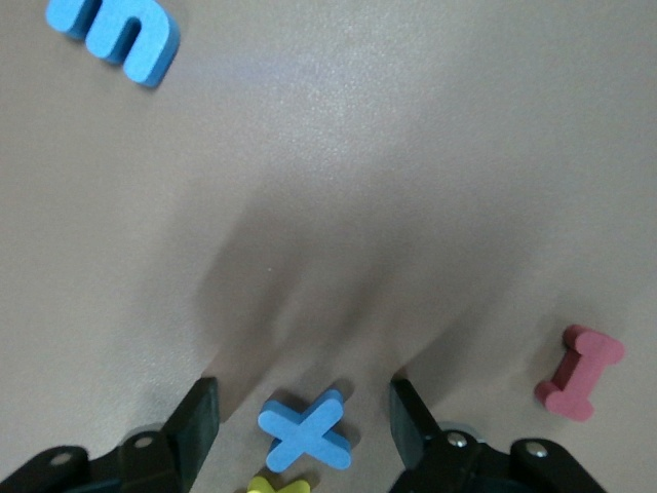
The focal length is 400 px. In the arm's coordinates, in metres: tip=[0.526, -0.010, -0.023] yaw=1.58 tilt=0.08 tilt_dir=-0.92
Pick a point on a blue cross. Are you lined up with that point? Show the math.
Blue cross: at (302, 433)
Going straight down, the gripper lands at: (304, 392)
Offset right in the image ≈ 0.001 m
Offset up in the image ≈ -0.004 m
Image right, in the arm's axes = (cos(yaw), sin(yaw)) = (cos(1.58), sin(1.58)) = (-0.009, 1.000)
Image up, in the arm's axes = (-sin(yaw), cos(yaw)) = (-1.000, -0.009)
Move = offset right × image right + offset up × image up = 0.001 × (-0.009, 1.000) + (-0.004) × (-1.000, -0.009) = (0.004, 0.001) m
New position = tip + move = (0.526, -0.010) + (0.004, 0.001) = (0.530, -0.009) m
Distance to move = √(0.004² + 0.001²) = 0.004 m
Lined up (within 0.02 m)? 0.004 < 0.02, so yes
